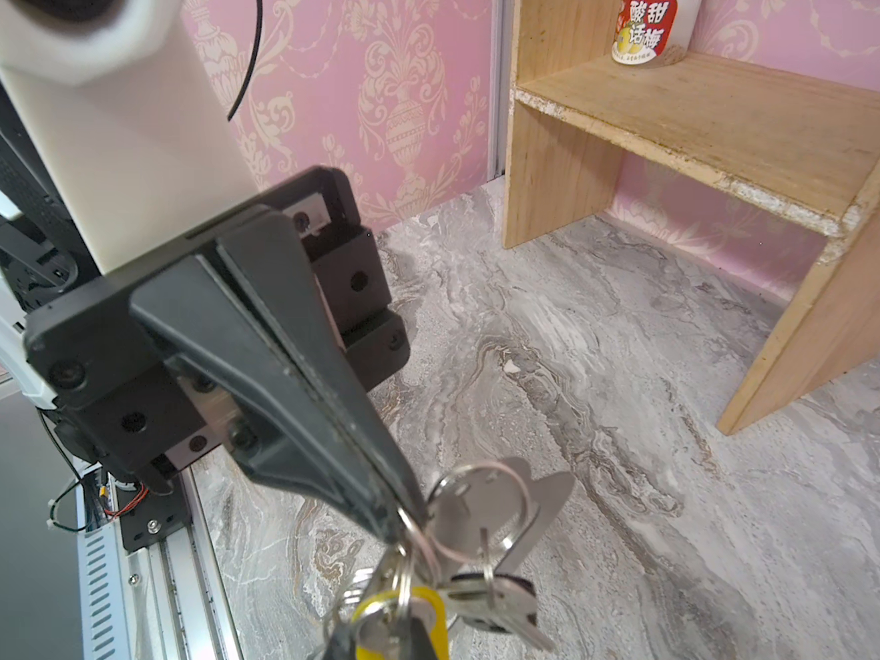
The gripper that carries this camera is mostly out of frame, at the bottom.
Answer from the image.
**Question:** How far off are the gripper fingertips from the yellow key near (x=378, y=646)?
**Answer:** 0.007 m.

